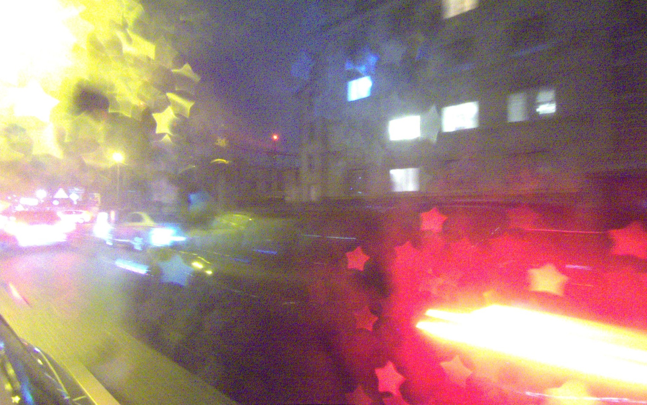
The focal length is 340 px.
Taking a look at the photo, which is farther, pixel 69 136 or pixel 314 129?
pixel 314 129

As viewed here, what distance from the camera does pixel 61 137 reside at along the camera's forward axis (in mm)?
21890

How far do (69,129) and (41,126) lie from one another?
1.37 meters

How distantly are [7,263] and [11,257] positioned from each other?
1429 millimetres

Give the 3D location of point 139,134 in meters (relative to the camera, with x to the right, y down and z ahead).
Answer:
(-13.89, -5.03, 26.00)

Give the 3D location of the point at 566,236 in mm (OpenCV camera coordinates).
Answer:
(1154, 160, 1566)

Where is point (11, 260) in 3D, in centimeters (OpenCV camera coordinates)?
(-853, 158, 934)

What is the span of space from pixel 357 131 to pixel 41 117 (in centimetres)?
1937

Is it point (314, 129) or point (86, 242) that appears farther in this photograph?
point (314, 129)

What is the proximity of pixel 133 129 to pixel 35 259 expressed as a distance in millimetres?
18913

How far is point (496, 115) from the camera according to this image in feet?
53.0

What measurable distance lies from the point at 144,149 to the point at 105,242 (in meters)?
14.1

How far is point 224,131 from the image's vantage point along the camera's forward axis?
53.3ft

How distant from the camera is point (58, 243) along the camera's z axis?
12016 mm

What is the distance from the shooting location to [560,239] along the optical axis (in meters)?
1.55

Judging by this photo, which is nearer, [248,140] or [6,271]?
[6,271]

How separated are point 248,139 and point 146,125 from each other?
34.7 feet

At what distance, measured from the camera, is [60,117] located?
2130 centimetres

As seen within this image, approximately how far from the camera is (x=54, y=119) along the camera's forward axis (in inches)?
825

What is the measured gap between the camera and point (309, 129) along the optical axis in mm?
34008

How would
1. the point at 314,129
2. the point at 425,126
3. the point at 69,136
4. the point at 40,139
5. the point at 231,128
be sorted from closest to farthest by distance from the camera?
the point at 231,128, the point at 425,126, the point at 69,136, the point at 40,139, the point at 314,129

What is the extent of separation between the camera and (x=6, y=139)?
72.8 m

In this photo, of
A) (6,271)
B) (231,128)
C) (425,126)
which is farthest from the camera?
(425,126)
